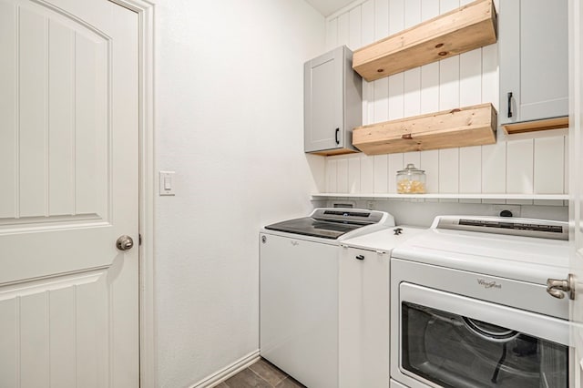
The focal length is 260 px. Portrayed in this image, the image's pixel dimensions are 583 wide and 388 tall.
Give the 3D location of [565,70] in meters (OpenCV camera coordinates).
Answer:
(1.23, -0.55, 1.18)

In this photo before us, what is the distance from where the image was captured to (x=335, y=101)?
2.05m

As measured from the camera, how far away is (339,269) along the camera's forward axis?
1428mm

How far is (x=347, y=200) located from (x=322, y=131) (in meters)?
0.65

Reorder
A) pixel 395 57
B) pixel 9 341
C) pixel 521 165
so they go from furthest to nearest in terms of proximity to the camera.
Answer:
pixel 395 57 → pixel 521 165 → pixel 9 341

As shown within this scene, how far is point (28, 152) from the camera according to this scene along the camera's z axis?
42.5 inches

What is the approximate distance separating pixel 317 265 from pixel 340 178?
1.06m

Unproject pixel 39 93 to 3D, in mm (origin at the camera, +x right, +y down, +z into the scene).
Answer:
(-1052, -420, 1100)

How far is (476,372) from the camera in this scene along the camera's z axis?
40.1 inches

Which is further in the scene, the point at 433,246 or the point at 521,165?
the point at 521,165

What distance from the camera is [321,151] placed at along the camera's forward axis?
7.23 ft

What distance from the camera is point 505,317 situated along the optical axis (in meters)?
0.91

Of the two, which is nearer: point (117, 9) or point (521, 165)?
point (117, 9)

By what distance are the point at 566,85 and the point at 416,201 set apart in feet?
3.26

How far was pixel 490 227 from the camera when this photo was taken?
57.5 inches

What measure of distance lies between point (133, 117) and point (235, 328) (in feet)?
4.64

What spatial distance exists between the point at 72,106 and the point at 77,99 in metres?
0.04

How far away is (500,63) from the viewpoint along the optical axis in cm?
134

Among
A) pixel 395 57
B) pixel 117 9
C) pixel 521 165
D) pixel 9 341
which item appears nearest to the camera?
pixel 9 341

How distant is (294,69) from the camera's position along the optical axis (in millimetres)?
2188

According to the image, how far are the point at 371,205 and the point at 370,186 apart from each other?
0.16 m

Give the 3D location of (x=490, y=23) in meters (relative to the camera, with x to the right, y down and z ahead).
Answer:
(1.10, -0.94, 1.45)

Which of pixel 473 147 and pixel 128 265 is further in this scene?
pixel 473 147
